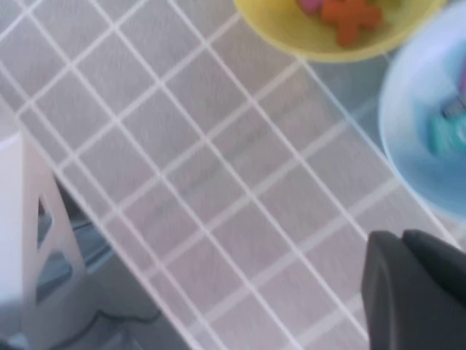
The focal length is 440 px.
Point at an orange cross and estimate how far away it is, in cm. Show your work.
Pixel: (350, 14)
Opposite edges: (330, 23), (379, 23)
Span in pixels = 379 - 330 = 49 px
Physical span: about 2.8 cm
Distance from the camera = focal length * physical span / span in pixels = 440 * 2.8 / 49 = 25.1 cm
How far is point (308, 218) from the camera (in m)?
0.285
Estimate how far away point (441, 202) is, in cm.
24.4
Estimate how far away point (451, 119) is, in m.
0.264
